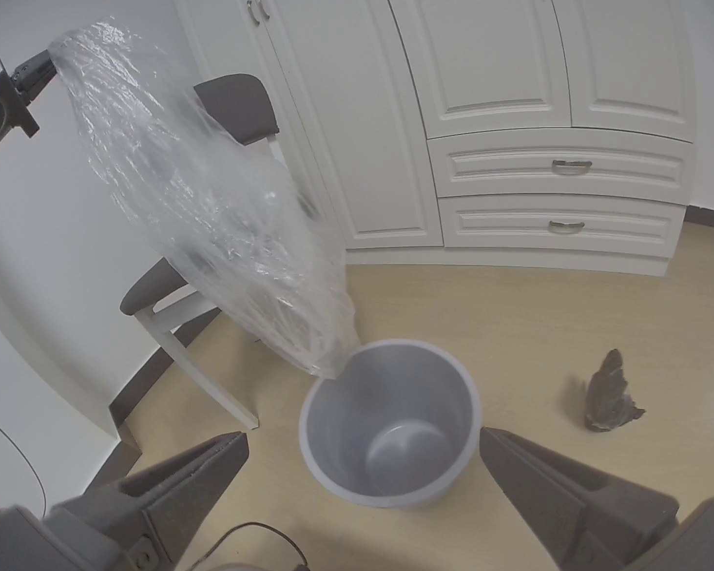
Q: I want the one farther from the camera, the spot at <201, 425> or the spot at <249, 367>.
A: I'd go with the spot at <249, 367>.
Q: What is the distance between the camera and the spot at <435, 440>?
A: Close to 421 mm.
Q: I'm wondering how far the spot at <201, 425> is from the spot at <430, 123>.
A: The distance is about 1111 mm.
